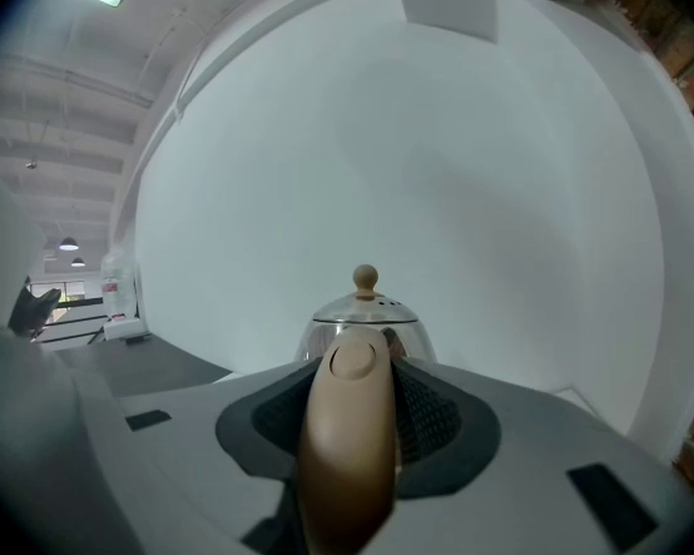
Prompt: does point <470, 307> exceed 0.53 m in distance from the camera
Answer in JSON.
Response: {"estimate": false}

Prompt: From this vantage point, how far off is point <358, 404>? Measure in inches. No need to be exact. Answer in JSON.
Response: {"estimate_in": 3}

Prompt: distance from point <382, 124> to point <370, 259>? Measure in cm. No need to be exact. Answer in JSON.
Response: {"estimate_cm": 25}

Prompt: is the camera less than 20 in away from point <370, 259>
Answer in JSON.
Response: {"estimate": true}

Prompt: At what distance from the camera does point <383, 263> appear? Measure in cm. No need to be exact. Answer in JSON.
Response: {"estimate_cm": 29}

